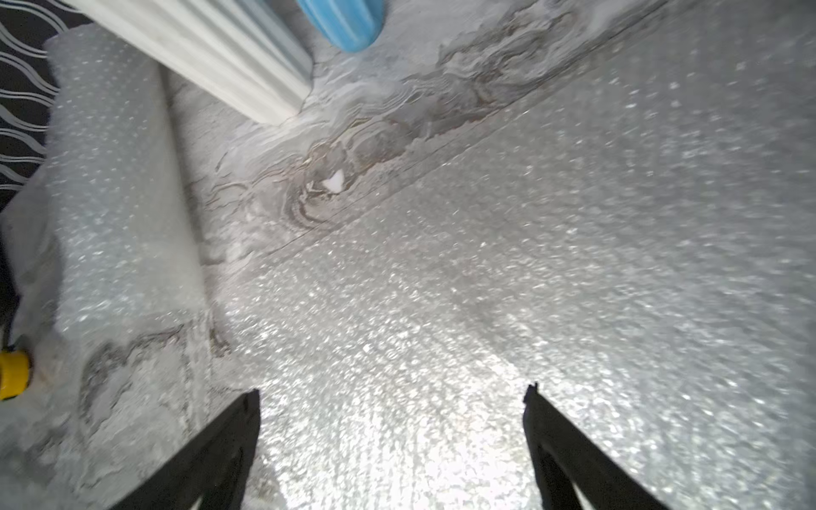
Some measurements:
### Would rotating the camera to the left push the roll @ x=114, y=176 further from the centre of view?
No

### Would shifting the gripper to the left, as the camera sees it, shrink its sideways misalignment with the roll @ x=114, y=176?
Yes

